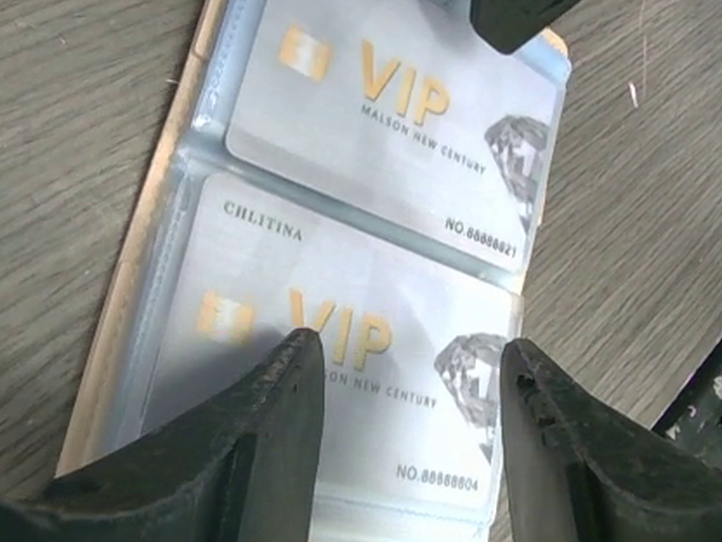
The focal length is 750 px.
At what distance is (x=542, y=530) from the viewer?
0.09 metres

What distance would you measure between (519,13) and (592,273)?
0.09 metres

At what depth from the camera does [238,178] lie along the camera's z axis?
0.498 feet

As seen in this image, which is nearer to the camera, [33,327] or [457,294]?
[33,327]

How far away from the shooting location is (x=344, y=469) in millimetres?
162

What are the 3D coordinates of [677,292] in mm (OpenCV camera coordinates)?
(108, 7, 248)

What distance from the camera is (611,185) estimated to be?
0.23 metres

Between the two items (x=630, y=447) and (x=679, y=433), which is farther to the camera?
(x=679, y=433)

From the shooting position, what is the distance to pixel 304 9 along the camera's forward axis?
6.35 inches

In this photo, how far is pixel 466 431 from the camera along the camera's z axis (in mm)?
178

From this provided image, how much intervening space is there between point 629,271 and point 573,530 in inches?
6.85

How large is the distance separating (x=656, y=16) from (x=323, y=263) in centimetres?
16.1

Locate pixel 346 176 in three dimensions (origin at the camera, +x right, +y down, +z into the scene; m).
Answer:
(-0.003, -0.021, 0.164)

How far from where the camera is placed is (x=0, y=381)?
0.442 feet

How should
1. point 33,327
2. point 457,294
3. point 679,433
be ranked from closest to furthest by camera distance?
1. point 33,327
2. point 457,294
3. point 679,433

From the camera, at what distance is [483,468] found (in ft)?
0.59

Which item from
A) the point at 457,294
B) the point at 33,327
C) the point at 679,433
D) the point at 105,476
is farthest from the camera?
the point at 679,433

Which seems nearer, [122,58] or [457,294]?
[122,58]

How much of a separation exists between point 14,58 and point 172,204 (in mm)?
37

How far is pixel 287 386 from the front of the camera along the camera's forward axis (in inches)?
4.50

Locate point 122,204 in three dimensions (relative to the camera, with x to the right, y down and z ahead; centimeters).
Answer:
(-4.5, -1.3, 14.7)

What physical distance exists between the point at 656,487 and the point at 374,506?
4.06 inches

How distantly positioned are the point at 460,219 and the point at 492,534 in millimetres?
85
